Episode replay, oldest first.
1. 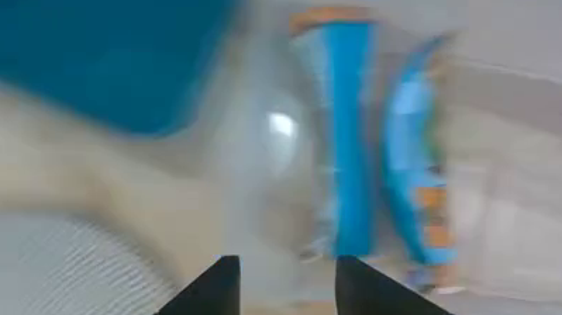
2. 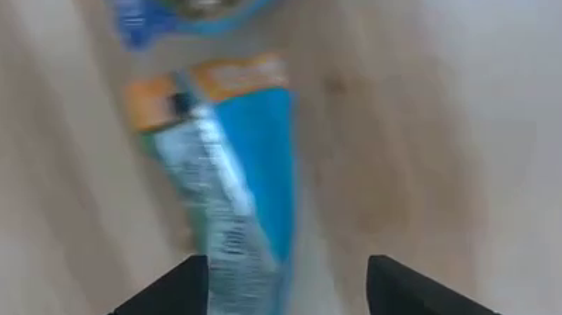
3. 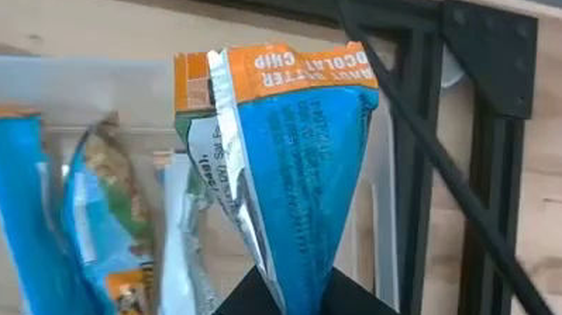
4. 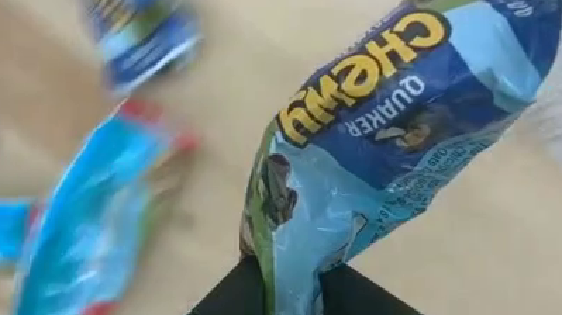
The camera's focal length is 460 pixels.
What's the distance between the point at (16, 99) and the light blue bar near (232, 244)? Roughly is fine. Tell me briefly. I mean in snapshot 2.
Close to 71 mm.
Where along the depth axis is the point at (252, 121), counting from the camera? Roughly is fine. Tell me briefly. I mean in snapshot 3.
It's roughly 75 mm from the lens.
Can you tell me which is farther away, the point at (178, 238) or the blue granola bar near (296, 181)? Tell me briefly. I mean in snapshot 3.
The more distant is the point at (178, 238).
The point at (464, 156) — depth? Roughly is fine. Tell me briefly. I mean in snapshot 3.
Around 279 mm.
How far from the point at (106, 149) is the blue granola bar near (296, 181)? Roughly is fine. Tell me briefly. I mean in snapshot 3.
Close to 144 mm.
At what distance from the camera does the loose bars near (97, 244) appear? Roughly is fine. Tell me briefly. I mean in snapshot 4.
It's 164 mm away.
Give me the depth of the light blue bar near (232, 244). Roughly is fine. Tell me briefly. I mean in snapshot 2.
I'd say 97 mm.
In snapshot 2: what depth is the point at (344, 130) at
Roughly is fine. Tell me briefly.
112 mm, roughly.
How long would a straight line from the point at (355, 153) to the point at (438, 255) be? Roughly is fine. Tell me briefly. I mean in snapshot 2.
They're about 34 mm apart.
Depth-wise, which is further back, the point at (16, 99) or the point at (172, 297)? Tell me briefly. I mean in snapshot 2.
It would be the point at (16, 99).
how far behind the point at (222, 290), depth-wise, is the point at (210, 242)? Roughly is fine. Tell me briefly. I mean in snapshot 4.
Approximately 103 mm.
